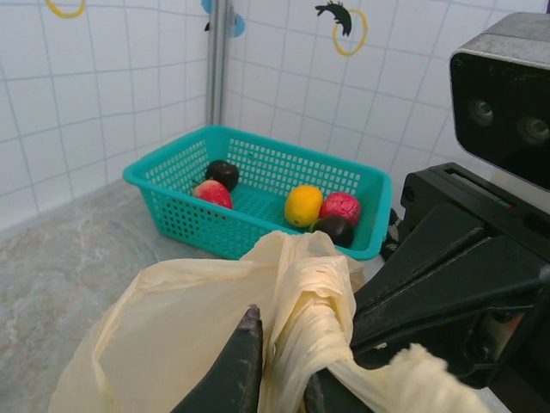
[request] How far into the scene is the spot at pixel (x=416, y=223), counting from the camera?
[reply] approximately 15.8 cm
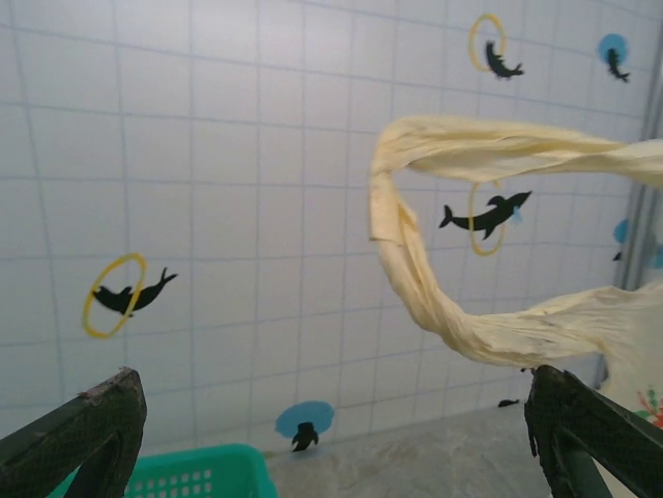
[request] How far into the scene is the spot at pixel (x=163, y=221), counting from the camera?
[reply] approximately 47.6 cm
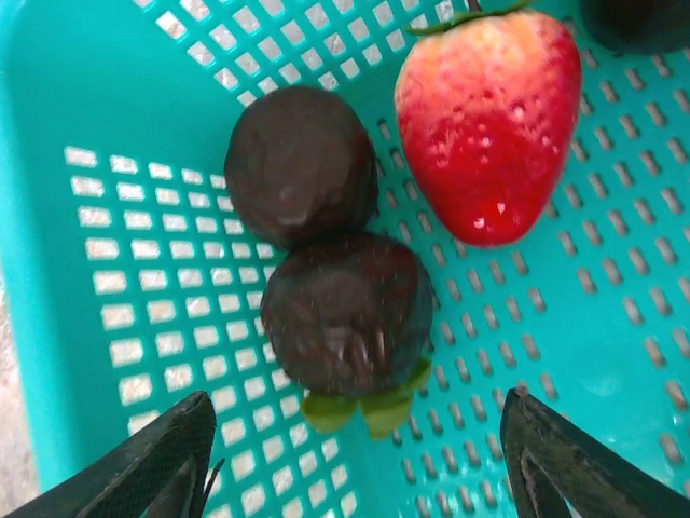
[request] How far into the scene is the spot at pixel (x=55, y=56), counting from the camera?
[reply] approximately 12.7 cm
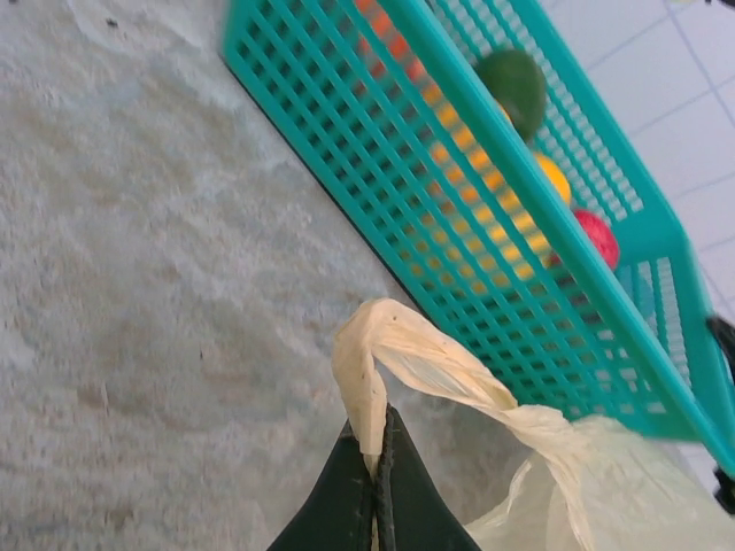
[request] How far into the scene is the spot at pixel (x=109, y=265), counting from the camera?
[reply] approximately 15.0 cm
